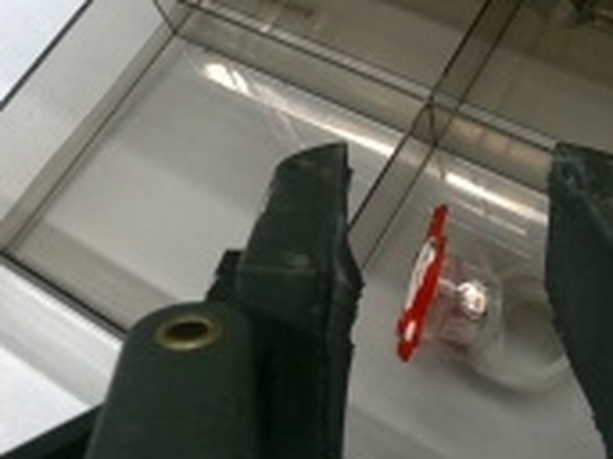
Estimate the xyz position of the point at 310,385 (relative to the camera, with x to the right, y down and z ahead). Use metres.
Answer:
(0.001, 0.015, 0.075)

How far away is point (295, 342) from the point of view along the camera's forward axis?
0.074 m

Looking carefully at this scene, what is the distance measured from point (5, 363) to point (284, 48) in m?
0.091

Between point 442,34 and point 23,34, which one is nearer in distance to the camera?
point 442,34

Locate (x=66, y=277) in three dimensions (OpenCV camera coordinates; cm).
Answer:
(-5.0, 1.0, 17.1)

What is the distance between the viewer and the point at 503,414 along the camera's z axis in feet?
0.458

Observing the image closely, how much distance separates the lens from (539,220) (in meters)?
0.153

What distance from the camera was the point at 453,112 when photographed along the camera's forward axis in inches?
6.59

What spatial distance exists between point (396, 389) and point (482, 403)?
1.6cm

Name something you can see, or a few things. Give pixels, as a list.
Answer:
- small red-and-clear plastic toy (442, 299)

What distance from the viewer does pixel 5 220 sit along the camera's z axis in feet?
0.590

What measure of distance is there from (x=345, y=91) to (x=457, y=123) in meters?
0.027

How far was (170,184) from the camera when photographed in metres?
0.176

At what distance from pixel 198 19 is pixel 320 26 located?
31 mm

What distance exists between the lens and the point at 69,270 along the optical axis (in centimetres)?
17.2

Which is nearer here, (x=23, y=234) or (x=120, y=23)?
(x=23, y=234)

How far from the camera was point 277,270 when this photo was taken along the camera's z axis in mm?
74

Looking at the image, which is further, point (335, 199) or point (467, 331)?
point (467, 331)
